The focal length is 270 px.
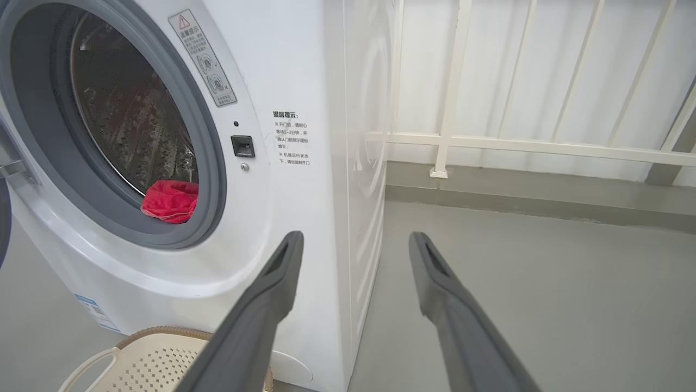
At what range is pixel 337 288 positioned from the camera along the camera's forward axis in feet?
1.070

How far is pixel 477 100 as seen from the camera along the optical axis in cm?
111.1

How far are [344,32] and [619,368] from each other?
0.800m

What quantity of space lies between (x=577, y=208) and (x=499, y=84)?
569 mm

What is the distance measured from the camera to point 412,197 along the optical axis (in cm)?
114.1

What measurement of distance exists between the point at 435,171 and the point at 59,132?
45.49 inches

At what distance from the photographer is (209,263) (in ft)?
1.284

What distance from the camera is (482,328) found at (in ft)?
0.215

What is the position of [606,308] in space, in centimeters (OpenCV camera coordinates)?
(66.7, 23.0, 65.4)

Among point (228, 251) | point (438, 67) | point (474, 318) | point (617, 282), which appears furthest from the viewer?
point (438, 67)

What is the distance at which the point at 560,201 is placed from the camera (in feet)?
3.227

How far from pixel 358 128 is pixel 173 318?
0.463m

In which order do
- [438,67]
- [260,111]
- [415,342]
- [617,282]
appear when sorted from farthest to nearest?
[438,67] > [617,282] > [415,342] > [260,111]

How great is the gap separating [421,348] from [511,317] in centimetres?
25.4

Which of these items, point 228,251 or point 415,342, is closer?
point 228,251

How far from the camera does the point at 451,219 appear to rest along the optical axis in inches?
40.65

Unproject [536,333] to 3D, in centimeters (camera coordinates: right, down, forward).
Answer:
(44.1, 26.7, 60.6)

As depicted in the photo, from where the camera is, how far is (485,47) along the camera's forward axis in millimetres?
1017

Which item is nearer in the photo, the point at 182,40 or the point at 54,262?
the point at 182,40

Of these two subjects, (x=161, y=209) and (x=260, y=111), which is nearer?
(x=260, y=111)

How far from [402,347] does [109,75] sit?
0.838m

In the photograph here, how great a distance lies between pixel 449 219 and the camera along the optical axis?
1033mm

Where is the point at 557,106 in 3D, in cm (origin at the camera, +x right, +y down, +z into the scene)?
(83.1, -44.3, 102.1)
